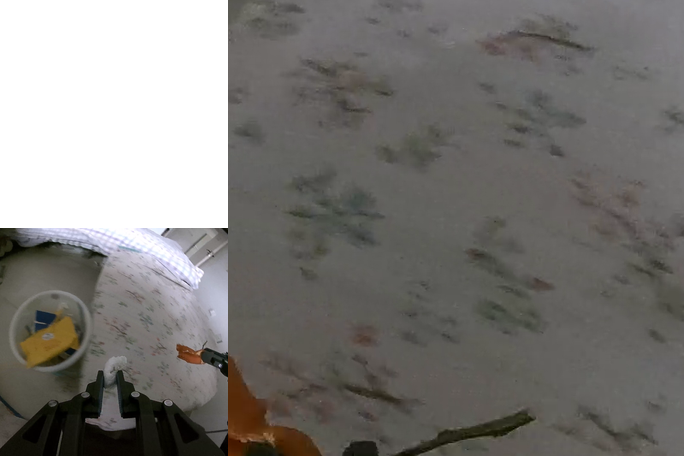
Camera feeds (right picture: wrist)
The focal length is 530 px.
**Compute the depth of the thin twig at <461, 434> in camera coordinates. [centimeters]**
Roughly 19.7 cm.

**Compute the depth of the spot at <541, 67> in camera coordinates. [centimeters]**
Roughly 30.2 cm.

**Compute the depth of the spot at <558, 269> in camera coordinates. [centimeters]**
Roughly 23.7 cm.

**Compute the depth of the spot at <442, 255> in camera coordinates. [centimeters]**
Roughly 23.6 cm.

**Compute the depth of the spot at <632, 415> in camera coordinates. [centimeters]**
Roughly 20.5 cm.

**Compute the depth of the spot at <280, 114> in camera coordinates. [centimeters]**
Roughly 27.7 cm.

